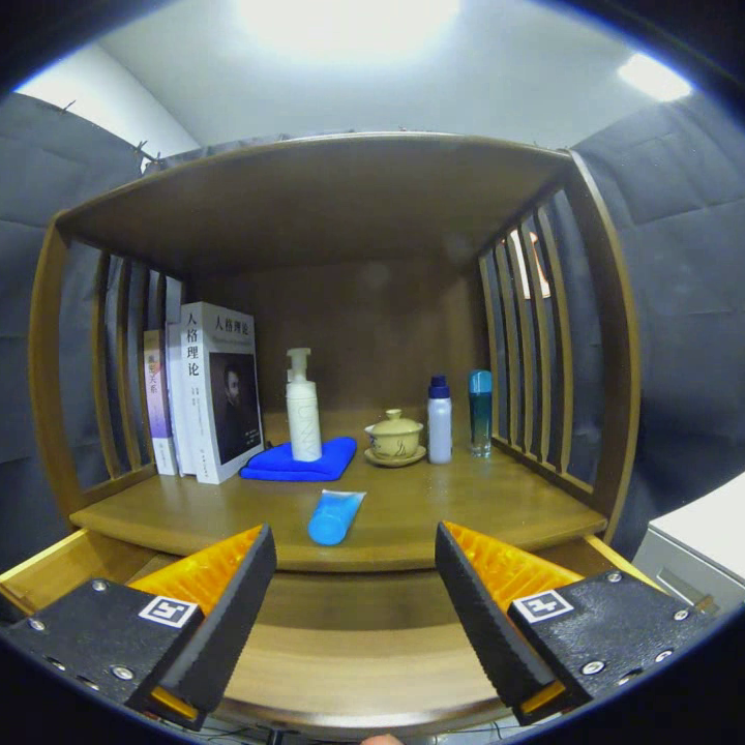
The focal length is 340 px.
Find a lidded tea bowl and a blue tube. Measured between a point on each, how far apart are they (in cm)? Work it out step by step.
Lidded tea bowl: at (394, 437), depth ≈ 43.7 cm
Blue tube: at (333, 517), depth ≈ 25.0 cm
Difference in the image plane ≈ 8.3 cm
Depth difference = 43.7 - 25.0 = 18.7 cm
Total distance = sqrt(difference in the image plane^2 + depth difference^2) = sqrt(8.3^2 + 18.7^2) = 20.5 cm
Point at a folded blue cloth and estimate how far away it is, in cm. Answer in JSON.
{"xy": [290, 469], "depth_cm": 41.7}
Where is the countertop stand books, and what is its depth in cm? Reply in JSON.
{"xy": [211, 405], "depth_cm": 40.4}
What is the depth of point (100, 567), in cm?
23.4
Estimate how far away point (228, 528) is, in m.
0.279
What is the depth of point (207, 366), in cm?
39.9
